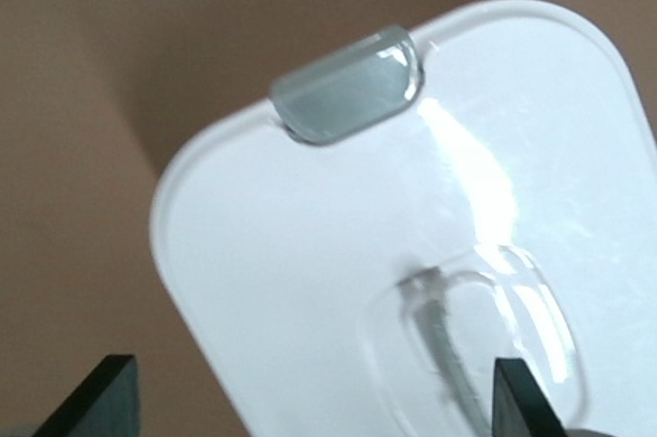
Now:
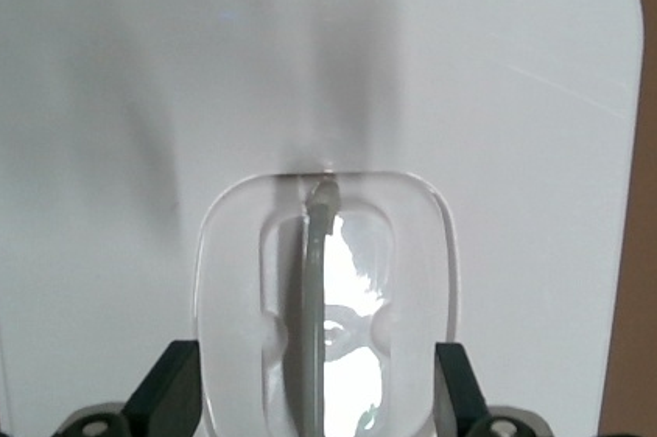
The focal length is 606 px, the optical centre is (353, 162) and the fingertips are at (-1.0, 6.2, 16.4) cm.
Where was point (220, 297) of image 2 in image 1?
[395, 373]
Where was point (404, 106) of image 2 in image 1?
[463, 202]
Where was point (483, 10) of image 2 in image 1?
[490, 114]
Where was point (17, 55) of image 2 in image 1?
[206, 283]
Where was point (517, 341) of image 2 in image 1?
[624, 323]
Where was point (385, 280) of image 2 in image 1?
[503, 319]
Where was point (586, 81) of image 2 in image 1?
[593, 122]
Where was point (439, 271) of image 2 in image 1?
[541, 297]
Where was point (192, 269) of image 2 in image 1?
[367, 364]
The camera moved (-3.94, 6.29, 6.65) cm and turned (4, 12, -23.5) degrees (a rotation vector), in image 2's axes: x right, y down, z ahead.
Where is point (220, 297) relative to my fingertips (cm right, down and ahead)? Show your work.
Match in image 1: (395, 373)
Lens distortion: small
Corrected for the turn = (395, 373) rotated by (-4, -12, 23.5) degrees = (169, 399)
Parallax in y = 399 - 297 = 102 px
Pixels from centre = 399 - 162 = 237 px
Depth = (focal length * move down - pixels from centre * move ahead) / parallax = (606 * 6.29 - 237 * 6.65) / 102 = (3811.74 - 1576.05) / 102 = 2235.69 / 102 = 21.9 cm
Right of the camera = (x - centre x) * depth / focal length = (220 - 353) * 21.9 / 606 = -4.8 cm
Down from the camera = (y - centre y) * depth / focal length = (297 - 162) * 21.9 / 606 = 4.9 cm
Offset = (right, down, depth) - fingertips = (-4.8, 4.9, 21.9) - (-1.0, 6.2, 16.4) = (-3.8, -1.3, 5.5) cm
Between the fingers? no
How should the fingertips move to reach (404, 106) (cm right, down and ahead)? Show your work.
Match in image 1: (463, 202)
Lens distortion: small
Corrected for the turn = (463, 202) rotated by (-4, -12, 23.5) degrees = (305, 258)
Parallax in y = 258 - 106 = 152 px
Pixels from centre = 258 - 162 = 96 px
Depth = (focal length * move down - pixels from centre * move ahead) / parallax = (606 * 6.29 - 96 * 6.65) / 152 = (3811.74 - 638.4) / 152 = 3173.34 / 152 = 20.9 cm
Right of the camera = (x - centre x) * depth / focal length = (404 - 353) * 20.9 / 606 = 1.8 cm
Down from the camera = (y - centre y) * depth / focal length = (106 - 162) * 20.9 / 606 = -1.9 cm
Offset = (right, down, depth) - fingertips = (1.8, -1.9, 20.9) - (-1.0, 6.2, 16.4) = (2.8, -8.1, 4.5) cm
Between the fingers? no
